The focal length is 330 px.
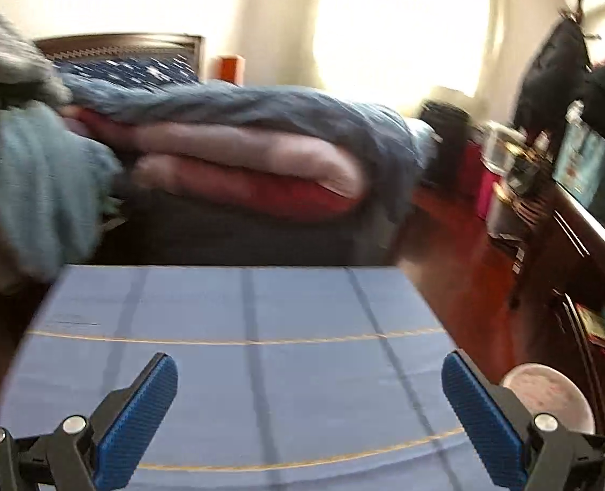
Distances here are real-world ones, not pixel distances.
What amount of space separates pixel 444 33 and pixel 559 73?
171.5 centimetres

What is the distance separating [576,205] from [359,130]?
94.3 centimetres

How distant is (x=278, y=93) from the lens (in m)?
0.630

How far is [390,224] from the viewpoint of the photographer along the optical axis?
0.659 meters

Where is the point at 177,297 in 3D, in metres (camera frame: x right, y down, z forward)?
(-0.172, 0.070, 0.426)

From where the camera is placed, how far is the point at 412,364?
368mm

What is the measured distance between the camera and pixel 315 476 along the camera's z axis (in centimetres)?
23.8

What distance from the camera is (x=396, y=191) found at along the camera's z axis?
0.591 m

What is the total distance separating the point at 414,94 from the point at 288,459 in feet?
10.099

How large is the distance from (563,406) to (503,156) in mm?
2064

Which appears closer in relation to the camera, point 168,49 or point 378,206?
point 378,206

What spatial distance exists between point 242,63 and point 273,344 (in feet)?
10.421

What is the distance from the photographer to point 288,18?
2.768 metres

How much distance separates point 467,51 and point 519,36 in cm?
55.5

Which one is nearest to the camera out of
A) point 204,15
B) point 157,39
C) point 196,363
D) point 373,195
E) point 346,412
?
point 346,412

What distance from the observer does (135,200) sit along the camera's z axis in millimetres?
773

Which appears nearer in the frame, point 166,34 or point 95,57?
point 95,57

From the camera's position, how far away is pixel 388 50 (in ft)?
8.491

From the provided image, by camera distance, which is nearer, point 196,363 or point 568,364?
point 196,363

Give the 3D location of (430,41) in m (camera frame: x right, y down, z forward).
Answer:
(1.136, -1.862, 2.388)

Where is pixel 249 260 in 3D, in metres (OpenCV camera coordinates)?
(-0.114, 0.032, 0.697)

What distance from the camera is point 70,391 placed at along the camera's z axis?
262mm

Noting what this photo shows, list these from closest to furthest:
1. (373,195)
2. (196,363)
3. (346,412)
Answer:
(346,412) < (196,363) < (373,195)
